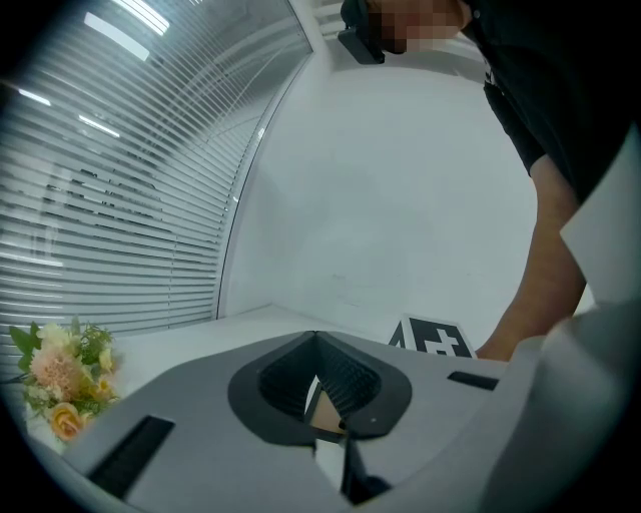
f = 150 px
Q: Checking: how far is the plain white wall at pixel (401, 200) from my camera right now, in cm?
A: Approximately 62.3 centimeters
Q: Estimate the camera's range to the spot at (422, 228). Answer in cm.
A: Approximately 59.1 centimeters
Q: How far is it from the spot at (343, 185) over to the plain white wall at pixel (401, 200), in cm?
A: Approximately 28.7 centimeters
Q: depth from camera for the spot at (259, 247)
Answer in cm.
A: Approximately 62.7 centimeters
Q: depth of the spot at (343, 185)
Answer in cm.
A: Approximately 70.3 centimeters
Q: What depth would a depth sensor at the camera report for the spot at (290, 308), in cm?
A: Approximately 72.2 centimeters
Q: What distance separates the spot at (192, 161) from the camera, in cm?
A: Approximately 30.7 centimeters
